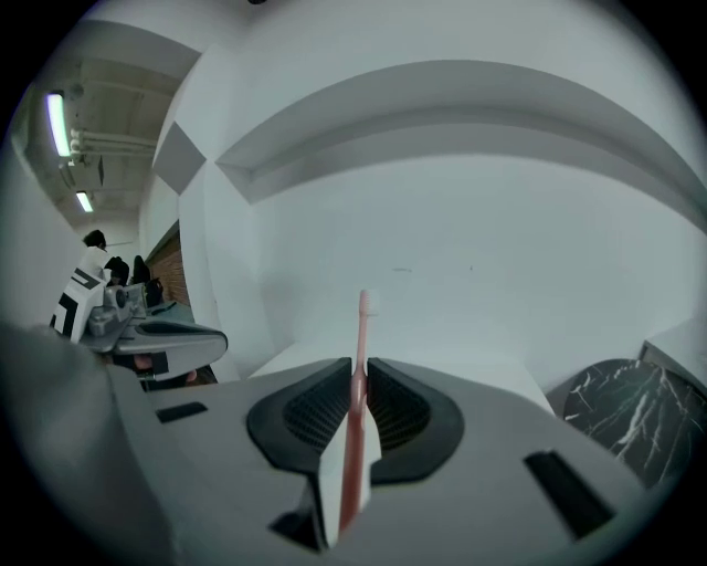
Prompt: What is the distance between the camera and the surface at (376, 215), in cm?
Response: 42.3 cm

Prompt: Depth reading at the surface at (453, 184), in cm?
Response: 33.8 cm

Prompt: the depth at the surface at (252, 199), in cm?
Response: 57.0 cm

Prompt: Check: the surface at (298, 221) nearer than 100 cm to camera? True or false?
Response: true

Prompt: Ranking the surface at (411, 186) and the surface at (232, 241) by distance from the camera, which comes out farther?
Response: the surface at (232, 241)

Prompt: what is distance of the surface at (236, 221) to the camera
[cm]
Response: 54.3 cm

